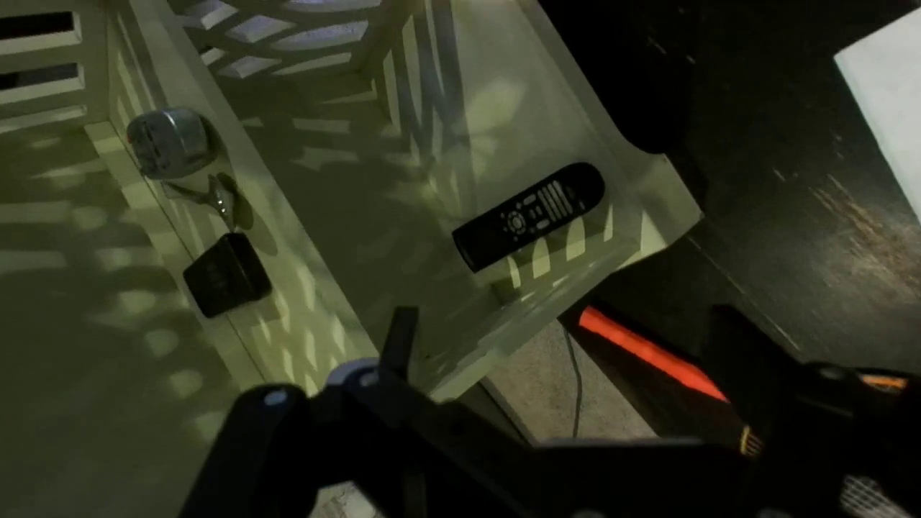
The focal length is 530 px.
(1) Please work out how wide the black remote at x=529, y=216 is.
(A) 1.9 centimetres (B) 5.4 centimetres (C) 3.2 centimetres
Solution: (B)
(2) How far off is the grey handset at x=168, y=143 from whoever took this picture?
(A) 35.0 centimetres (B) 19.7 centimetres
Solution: (A)
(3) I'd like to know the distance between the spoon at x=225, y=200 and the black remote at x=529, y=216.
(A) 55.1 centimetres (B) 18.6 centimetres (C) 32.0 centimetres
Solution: (C)
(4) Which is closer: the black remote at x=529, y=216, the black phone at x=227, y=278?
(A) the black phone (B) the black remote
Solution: (A)
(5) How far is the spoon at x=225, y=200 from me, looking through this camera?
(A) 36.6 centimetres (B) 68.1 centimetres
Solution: (A)
